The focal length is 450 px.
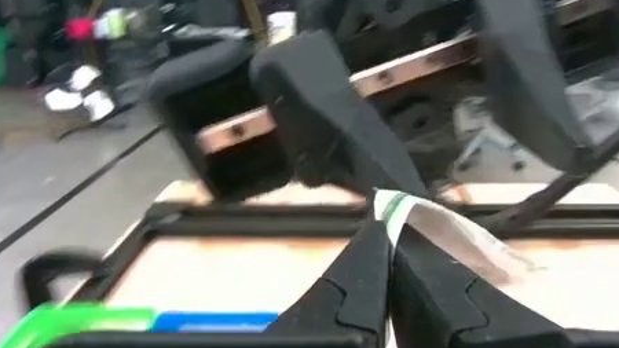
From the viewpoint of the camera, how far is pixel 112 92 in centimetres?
412.6

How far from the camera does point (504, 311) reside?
0.201ft

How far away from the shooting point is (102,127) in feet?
13.55

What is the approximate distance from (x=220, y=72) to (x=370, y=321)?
12.0 cm

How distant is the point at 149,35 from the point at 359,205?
4.14 meters

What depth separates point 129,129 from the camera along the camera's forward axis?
4.03 meters

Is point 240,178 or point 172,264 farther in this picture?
point 172,264

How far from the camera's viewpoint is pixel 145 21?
422.3 cm

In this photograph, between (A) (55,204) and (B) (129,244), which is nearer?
(B) (129,244)

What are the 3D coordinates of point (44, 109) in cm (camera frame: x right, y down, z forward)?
(-246.8, -60.7, 435.5)

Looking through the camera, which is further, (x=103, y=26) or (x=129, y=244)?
(x=103, y=26)

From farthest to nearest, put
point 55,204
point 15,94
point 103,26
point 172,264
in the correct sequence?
1. point 15,94
2. point 103,26
3. point 55,204
4. point 172,264

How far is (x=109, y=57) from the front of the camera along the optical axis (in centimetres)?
417.6

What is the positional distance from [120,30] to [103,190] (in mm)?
1834

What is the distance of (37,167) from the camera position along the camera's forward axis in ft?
10.76

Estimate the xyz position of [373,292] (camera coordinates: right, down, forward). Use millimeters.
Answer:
(10, 19, 69)

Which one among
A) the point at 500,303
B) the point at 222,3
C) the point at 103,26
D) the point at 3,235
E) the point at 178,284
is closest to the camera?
the point at 500,303

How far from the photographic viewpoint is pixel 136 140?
3.77m

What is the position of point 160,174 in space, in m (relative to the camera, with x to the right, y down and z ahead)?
(-0.998, -0.001, 3.096)

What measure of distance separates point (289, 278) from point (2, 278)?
79.38 inches

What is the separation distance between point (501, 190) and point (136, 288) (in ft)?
1.78

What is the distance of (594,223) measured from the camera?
582mm

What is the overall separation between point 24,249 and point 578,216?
2417 millimetres
